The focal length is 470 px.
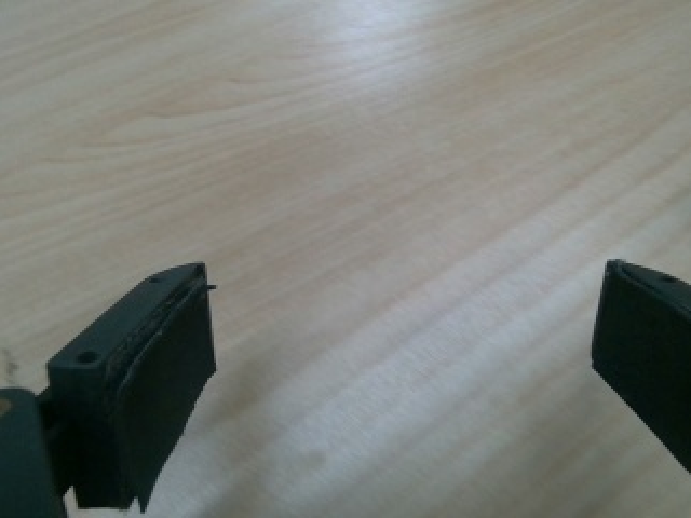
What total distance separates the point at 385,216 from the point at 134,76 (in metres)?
0.108

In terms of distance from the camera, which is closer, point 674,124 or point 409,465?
point 409,465

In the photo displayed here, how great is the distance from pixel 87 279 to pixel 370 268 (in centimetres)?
7.9

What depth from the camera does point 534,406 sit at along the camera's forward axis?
0.112 metres

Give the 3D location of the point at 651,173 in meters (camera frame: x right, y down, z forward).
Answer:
(0.096, -0.027, 0.145)

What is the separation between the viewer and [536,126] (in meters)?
0.155

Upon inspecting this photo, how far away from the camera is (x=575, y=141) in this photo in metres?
0.152

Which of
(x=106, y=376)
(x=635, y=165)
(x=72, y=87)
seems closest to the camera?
(x=106, y=376)

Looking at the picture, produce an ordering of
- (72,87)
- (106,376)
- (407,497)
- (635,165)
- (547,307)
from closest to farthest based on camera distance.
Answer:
1. (106,376)
2. (407,497)
3. (547,307)
4. (635,165)
5. (72,87)

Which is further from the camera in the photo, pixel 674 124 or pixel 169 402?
pixel 674 124

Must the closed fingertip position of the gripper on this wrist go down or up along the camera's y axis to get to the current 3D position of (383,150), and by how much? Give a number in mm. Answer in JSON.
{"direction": "up", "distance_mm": 43}

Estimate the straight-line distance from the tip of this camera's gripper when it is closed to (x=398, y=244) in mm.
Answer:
24

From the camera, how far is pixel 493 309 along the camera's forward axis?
4.89 inches

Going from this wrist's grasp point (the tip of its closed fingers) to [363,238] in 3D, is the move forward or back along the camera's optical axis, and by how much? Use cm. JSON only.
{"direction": "forward", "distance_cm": 2.2}

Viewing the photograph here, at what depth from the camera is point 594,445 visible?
108 mm

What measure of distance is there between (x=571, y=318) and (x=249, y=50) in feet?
0.471

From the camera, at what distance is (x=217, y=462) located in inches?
4.25

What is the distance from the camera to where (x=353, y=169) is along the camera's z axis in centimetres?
14.7

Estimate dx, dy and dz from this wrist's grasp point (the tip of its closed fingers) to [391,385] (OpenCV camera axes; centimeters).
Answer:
(0.0, 2.4, 0.2)

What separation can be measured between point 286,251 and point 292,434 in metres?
0.050

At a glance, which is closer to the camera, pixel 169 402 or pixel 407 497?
pixel 169 402

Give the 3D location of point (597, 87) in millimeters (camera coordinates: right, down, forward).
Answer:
(89, -61, 163)

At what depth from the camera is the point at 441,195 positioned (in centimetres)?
14.2

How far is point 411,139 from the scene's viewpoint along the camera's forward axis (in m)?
0.153

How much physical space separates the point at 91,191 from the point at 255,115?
5.7 centimetres

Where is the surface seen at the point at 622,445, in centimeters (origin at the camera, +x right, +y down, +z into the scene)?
(6.5, 4.4, 10.8)

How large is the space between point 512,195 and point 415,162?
0.031m
